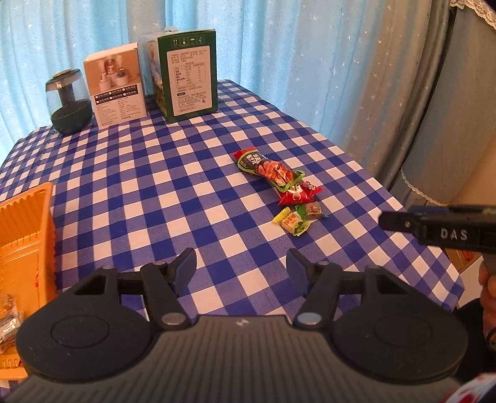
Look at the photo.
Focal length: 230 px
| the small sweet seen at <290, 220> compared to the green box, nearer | small sweet |
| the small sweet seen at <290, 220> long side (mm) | 44 |
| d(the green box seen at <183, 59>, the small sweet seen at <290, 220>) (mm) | 386 |
